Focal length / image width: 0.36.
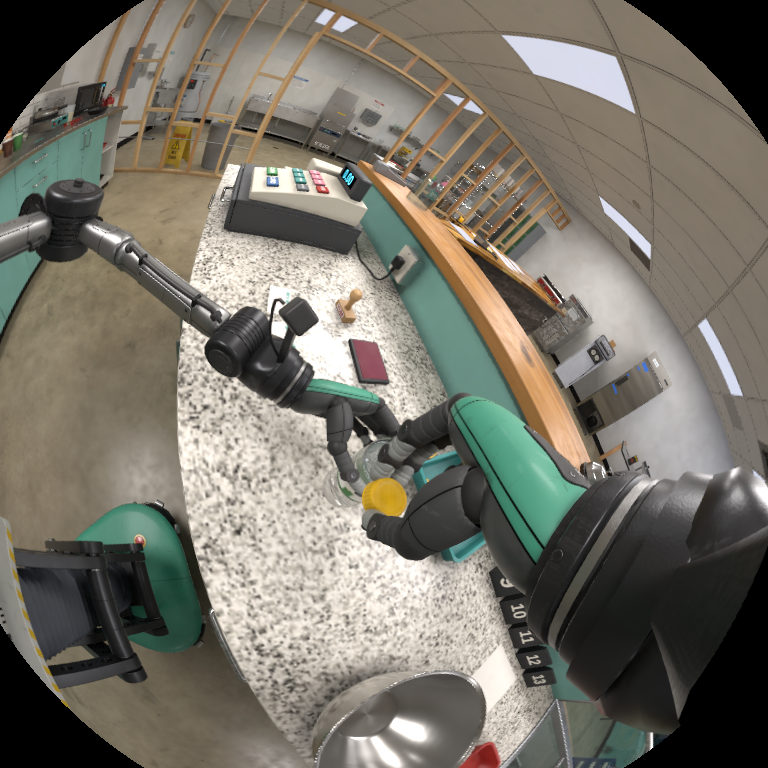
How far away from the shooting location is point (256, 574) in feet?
0.882

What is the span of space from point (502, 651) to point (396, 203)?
1319mm

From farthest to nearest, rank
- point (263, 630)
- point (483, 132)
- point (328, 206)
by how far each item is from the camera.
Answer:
point (483, 132) > point (328, 206) > point (263, 630)

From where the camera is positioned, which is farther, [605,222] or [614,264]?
[614,264]

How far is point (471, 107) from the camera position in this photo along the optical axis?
126.12 inches

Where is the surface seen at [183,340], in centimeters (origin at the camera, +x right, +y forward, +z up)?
(-34.1, 37.4, 7.4)

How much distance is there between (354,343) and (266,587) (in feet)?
1.584

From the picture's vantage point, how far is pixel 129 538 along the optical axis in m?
0.505

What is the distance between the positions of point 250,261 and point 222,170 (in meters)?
3.557

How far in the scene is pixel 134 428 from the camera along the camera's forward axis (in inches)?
34.13

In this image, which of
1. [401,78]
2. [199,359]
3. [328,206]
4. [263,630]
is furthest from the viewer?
[401,78]

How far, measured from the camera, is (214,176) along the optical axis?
2.137m

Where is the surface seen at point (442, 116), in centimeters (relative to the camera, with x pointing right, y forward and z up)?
(161.6, 482.1, 738.7)

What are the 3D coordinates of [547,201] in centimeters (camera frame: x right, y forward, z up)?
(407.5, 486.9, 454.9)

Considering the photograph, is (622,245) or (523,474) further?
(622,245)

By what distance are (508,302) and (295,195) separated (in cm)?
312.0

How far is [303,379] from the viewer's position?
0.887ft

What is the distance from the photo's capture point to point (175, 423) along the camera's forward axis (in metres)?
1.009

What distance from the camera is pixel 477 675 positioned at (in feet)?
0.970

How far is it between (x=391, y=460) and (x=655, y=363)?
540.3 cm

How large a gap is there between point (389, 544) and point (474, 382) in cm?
55.4

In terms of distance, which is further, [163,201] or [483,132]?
[483,132]

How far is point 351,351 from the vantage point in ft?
1.882
